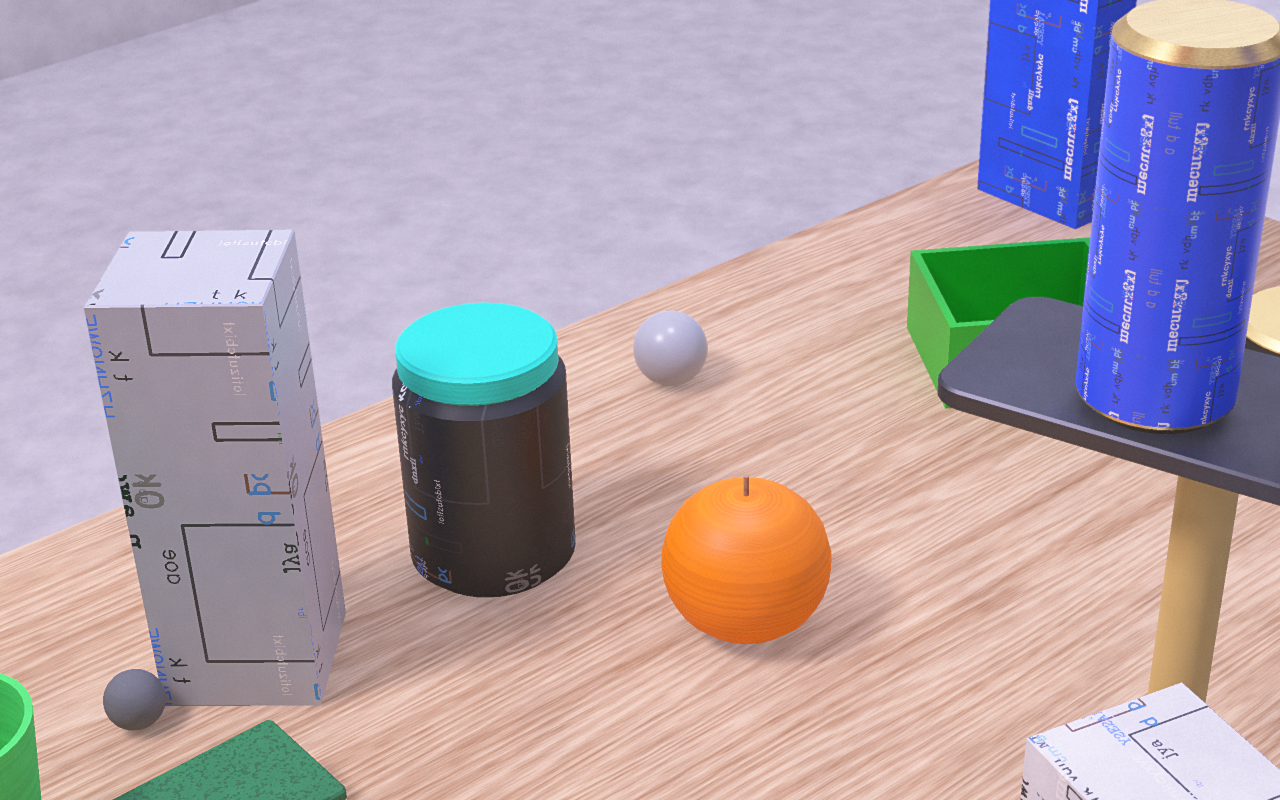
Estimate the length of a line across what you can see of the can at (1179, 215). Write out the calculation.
Actual span ≈ 5.2 cm
Edge pixels: (1093, 207), (1263, 224)
Apparent span = √((1263 - 1093)² + (224 - 207)²) = 171 px
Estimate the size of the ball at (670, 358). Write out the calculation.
Actual span ≈ 4.2 cm
Edge pixels: (670, 311), (670, 385)
Apparent span = 385 - 311 = 74 px
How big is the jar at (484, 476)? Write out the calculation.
Actual span ≈ 14.2 cm
Edge pixels: (474, 303), (491, 597)
Apparent span = √((491 - 474)² + (597 - 303)²) = 294 px
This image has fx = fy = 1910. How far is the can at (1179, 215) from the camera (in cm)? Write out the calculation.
Distance = focal length × actual span / apparent span = 1910 × 5.2 / 171 = 58.1 cm
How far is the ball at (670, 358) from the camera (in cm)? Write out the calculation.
Distance = focal length × actual span / apparent span = 1910 × 4.2 / 74 = 108.4 cm
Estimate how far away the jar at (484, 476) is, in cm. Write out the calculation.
Distance = focal length × actual span / apparent span = 1910 × 14.2 / 294 = 92.3 cm
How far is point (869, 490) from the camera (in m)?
0.996
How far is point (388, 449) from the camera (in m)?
1.044
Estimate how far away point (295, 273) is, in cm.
81.3
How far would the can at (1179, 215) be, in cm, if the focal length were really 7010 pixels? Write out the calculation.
Distance = focal length × actual span / apparent span = 7010 × 5.2 / 171 = 213.2 cm
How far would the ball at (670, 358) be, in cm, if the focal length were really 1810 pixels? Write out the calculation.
Distance = focal length × actual span / apparent span = 1810 × 4.2 / 74 = 102.7 cm
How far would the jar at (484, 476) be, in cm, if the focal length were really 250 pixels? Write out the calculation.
Distance = focal length × actual span / apparent span = 250 × 14.2 / 294 = 12.1 cm
